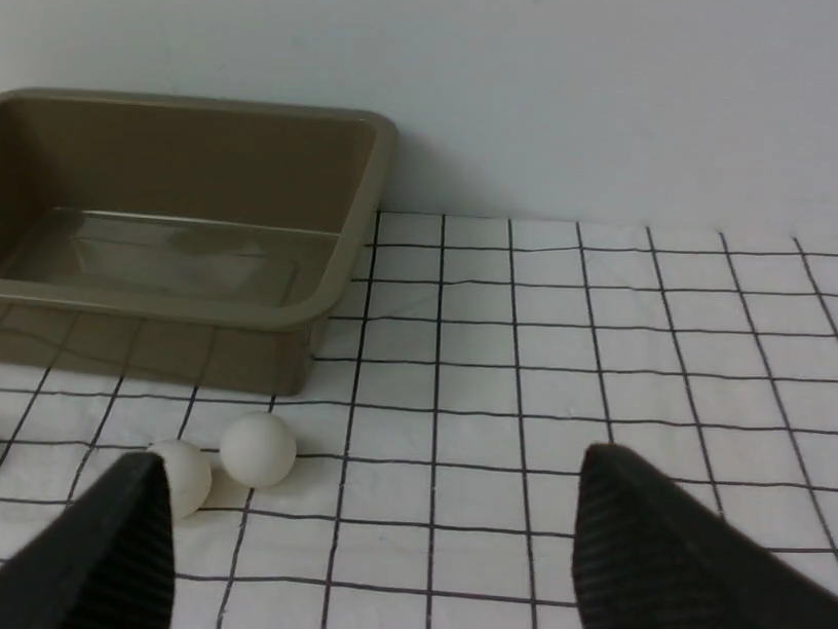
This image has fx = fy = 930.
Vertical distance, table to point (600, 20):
15cm
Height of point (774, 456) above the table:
0cm
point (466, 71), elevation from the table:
12cm
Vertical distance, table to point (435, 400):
0cm
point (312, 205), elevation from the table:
2cm
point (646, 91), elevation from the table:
11cm
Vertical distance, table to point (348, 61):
12cm
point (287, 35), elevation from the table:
14cm
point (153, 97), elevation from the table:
9cm
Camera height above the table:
39cm
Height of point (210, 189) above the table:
3cm
